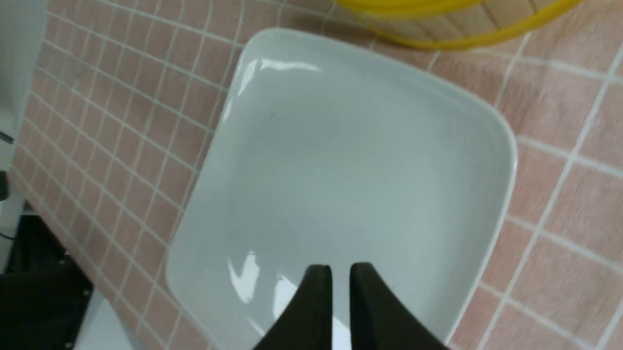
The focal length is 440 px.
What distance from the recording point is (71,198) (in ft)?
1.932

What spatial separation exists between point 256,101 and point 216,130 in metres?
0.046

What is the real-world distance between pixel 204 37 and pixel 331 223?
249mm

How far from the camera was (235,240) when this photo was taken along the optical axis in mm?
380

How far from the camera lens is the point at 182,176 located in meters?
0.445

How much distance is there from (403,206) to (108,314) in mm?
388

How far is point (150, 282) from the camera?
45.8cm

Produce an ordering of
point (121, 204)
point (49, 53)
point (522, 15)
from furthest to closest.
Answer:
point (49, 53) > point (121, 204) > point (522, 15)

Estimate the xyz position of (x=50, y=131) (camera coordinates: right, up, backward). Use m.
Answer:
(-0.398, 0.076, -0.653)

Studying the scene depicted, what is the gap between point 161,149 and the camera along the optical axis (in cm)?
47.3

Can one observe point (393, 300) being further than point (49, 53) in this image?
No

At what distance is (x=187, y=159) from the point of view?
0.443m

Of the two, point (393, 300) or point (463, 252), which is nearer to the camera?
point (393, 300)

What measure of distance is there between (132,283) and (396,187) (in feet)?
1.098

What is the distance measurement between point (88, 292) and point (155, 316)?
131mm

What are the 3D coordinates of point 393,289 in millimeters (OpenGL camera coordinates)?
(47, -69, -285)

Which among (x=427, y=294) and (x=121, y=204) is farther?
(x=121, y=204)

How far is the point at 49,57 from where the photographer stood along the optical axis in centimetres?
67.7

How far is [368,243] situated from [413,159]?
65mm

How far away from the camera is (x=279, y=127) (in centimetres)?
35.7

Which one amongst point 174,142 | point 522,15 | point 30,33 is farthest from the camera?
point 30,33

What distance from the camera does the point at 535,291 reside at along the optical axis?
0.240 meters

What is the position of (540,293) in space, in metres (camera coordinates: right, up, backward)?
(0.118, -0.060, -0.238)
